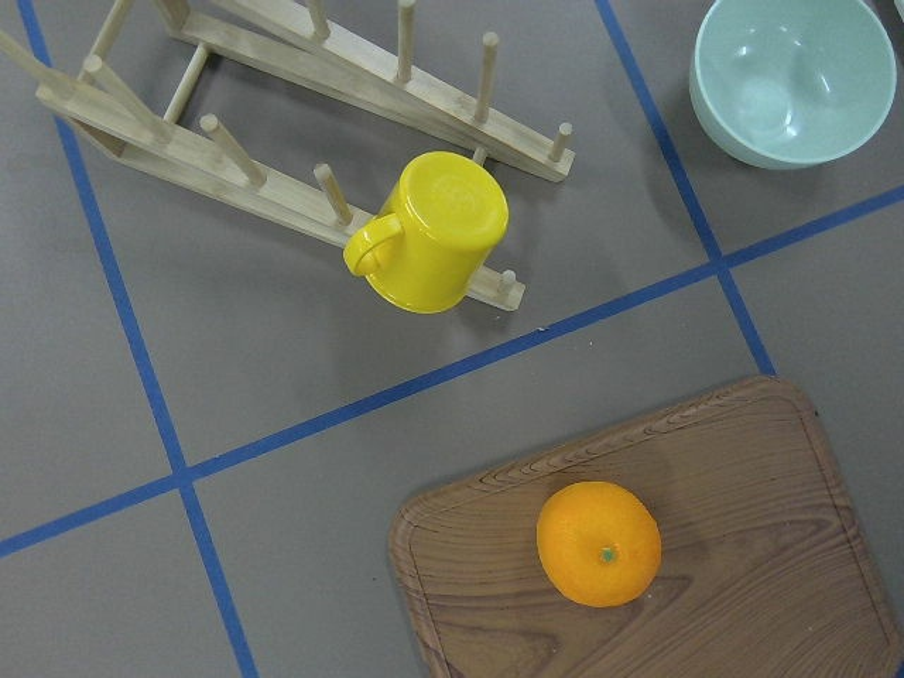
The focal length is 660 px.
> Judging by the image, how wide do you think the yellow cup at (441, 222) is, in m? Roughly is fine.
0.06m.
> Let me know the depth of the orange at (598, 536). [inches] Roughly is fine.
15in.
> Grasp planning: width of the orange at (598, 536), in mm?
72mm.
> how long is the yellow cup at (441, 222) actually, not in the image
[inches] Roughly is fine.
4in.
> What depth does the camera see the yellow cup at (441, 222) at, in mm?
351mm.
